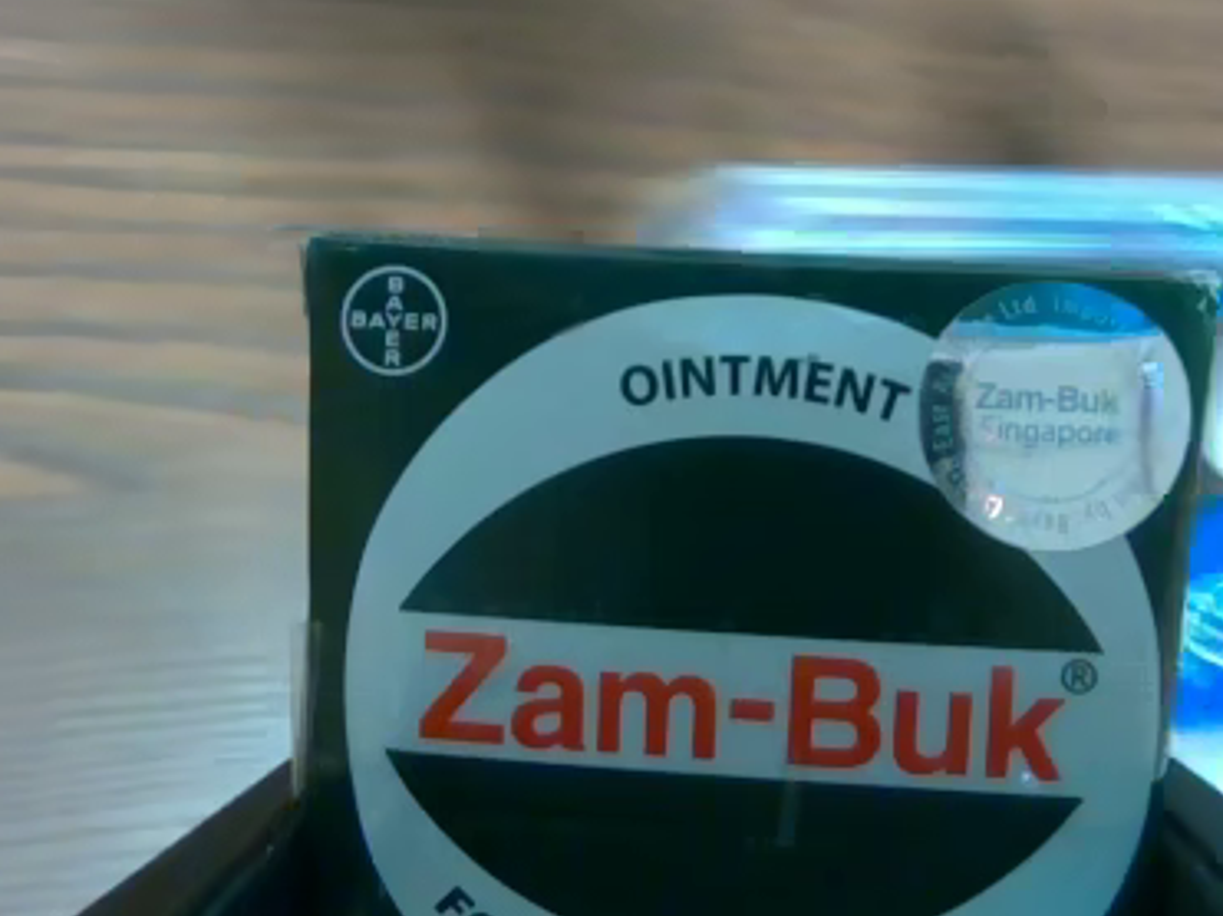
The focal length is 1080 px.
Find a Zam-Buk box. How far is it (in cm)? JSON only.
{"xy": [749, 502], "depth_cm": 7.0}
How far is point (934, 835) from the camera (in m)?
0.070
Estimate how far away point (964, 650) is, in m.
0.069
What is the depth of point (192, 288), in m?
0.231
